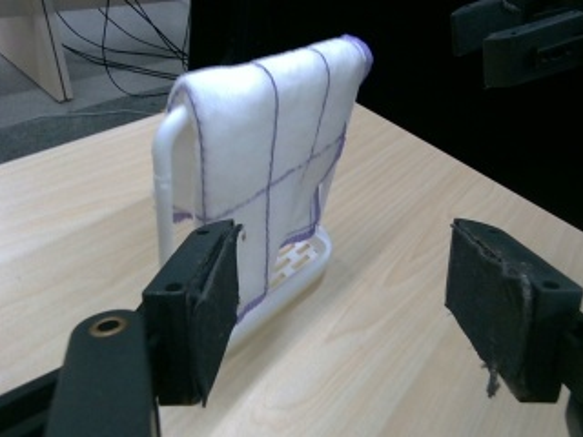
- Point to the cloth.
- <265, 155>
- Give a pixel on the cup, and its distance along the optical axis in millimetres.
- no cup visible
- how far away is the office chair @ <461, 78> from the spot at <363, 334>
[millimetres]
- not in frame
